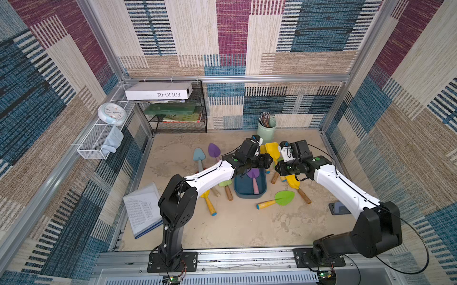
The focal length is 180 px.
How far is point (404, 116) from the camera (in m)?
0.682
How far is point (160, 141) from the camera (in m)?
1.192
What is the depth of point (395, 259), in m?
0.753
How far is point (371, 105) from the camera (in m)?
0.840
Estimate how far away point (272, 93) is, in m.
1.066
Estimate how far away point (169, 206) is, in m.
0.514
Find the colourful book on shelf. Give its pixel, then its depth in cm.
(196, 118), 102.3 cm
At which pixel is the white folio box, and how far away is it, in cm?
(149, 90), 81.3 cm
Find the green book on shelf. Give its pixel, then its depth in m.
(152, 108), 1.030 m
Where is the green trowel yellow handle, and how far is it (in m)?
(282, 197), 0.930 m
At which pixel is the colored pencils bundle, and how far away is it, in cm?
(265, 118), 105.2 cm
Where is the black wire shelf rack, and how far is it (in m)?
(189, 115), 1.044 m
